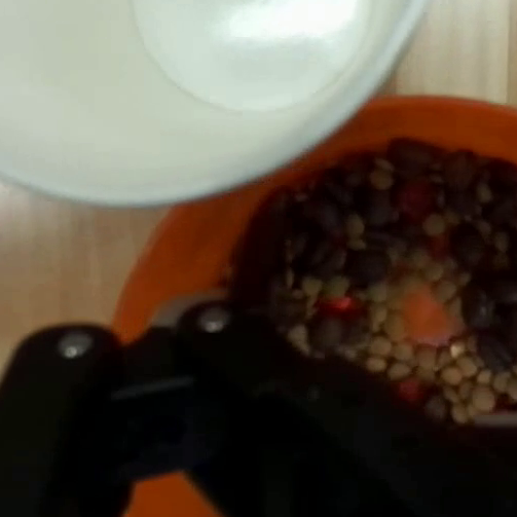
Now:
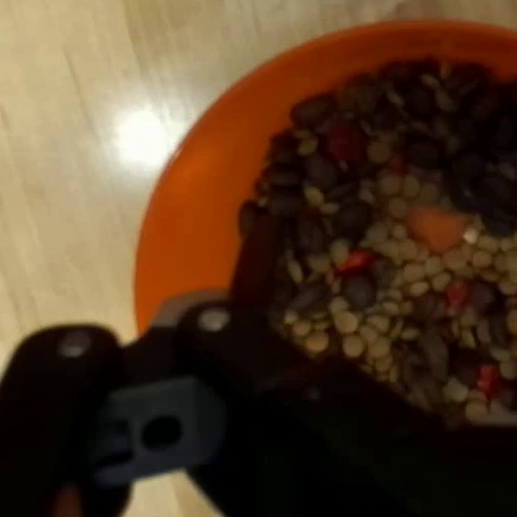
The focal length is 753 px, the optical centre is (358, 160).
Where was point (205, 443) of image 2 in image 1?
on the gripper
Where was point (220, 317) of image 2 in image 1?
on the gripper
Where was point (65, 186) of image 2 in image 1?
out of view
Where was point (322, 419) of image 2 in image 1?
on the gripper
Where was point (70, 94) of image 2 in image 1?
out of view
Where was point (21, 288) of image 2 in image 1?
out of view
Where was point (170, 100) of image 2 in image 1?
out of view
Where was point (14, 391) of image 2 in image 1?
on the gripper
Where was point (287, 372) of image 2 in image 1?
on the gripper
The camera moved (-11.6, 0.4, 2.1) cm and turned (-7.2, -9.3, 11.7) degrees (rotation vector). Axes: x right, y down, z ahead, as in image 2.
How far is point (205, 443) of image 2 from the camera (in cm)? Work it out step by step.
In image 1: it moves with the camera, so can't triangulate
Depth by eye ≈ 11.4 cm
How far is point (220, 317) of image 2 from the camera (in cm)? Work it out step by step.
In image 1: it moves with the camera, so can't triangulate
Depth by eye ≈ 11.2 cm
